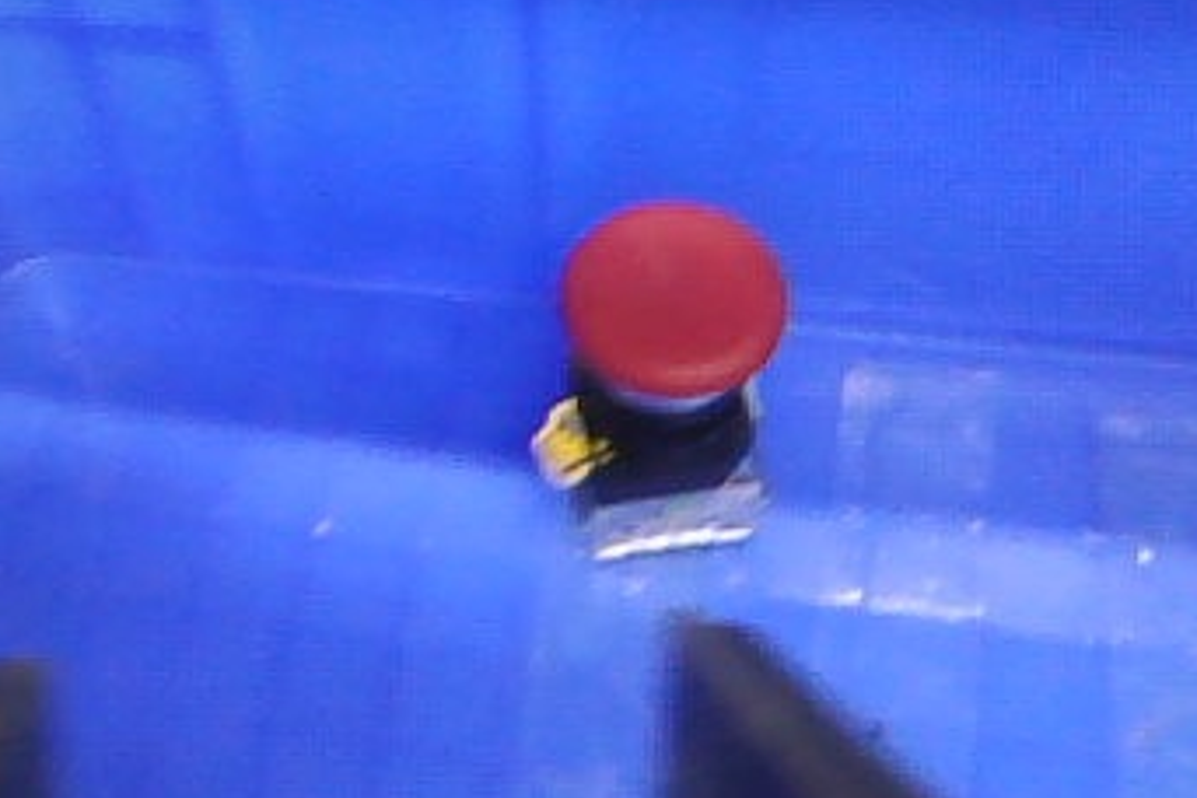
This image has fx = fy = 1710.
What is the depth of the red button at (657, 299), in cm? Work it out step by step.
Actual size ≈ 3.5 cm
Endpoints: (565, 299), (785, 299)
Apparent size = 785 − 565 = 220 px
Distance from the camera = focal length × actual size ÷ apparent size = 1710 × 3.5 ÷ 220 = 27.2 cm
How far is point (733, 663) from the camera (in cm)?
10.8
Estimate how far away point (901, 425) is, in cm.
33.6
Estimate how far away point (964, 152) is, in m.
0.30
